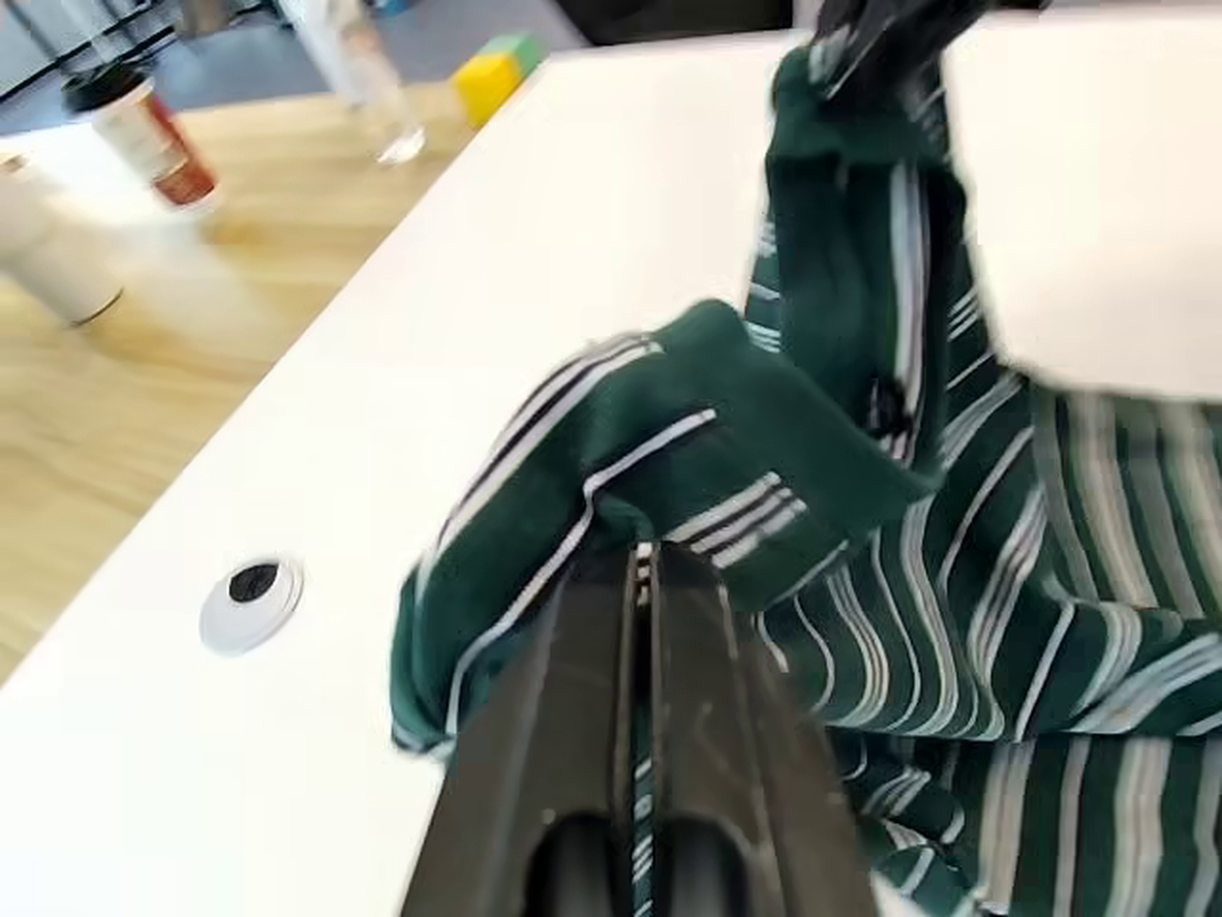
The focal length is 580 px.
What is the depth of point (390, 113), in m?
0.554
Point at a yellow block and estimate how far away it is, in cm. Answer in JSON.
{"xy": [503, 63], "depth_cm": 56.2}
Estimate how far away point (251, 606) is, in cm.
31.3
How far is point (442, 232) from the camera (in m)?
0.471
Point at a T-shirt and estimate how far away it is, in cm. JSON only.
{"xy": [726, 480], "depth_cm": 10.5}
